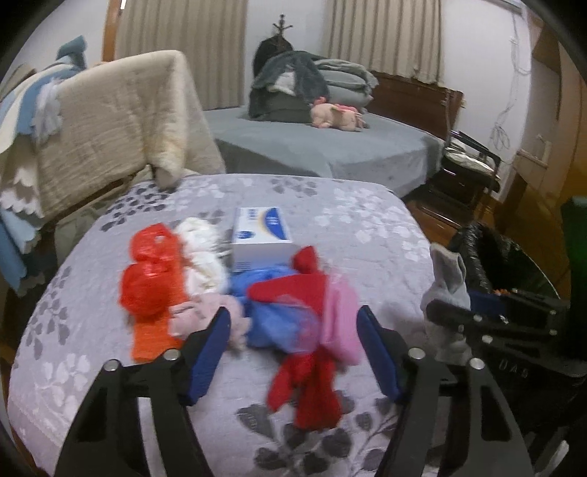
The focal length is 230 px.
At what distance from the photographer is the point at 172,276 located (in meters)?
0.18

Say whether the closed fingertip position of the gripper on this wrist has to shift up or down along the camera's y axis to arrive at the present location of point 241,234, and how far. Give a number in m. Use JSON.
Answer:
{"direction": "up", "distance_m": 0.050}

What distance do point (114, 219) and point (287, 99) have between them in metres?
1.28

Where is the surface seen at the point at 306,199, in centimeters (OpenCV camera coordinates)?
(2.1, -8.3, 36.3)

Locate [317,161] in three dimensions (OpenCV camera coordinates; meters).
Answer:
(0.073, -0.273, 0.655)

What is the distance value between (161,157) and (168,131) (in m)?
0.06

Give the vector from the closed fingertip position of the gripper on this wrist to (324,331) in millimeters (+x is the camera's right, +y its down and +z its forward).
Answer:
(21, 20, 11)

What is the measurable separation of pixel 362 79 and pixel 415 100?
114.2 cm

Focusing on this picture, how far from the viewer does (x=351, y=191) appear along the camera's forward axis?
0.40 meters

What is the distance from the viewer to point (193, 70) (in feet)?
5.25

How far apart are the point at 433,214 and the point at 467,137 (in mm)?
772

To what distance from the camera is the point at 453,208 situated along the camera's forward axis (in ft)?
4.92

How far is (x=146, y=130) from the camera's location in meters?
0.36

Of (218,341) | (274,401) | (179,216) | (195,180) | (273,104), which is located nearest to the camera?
(218,341)

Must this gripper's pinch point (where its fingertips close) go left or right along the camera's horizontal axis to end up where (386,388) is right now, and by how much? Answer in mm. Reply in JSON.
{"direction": "right", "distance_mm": 36}

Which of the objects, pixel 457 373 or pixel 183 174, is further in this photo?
pixel 183 174

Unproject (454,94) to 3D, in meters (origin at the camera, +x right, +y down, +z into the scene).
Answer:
(1.593, -1.541, 1.375)

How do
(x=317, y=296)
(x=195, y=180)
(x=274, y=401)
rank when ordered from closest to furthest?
(x=274, y=401), (x=317, y=296), (x=195, y=180)

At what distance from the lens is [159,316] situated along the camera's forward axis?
0.557 ft

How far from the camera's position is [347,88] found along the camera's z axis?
112.4 centimetres

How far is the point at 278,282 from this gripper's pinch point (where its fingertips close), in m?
0.04

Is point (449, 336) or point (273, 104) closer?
point (449, 336)

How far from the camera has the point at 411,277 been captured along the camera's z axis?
0.24 metres

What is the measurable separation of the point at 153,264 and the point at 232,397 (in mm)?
127

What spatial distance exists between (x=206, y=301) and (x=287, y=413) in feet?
0.35

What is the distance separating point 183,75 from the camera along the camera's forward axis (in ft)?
1.04

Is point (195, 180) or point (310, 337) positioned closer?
point (310, 337)
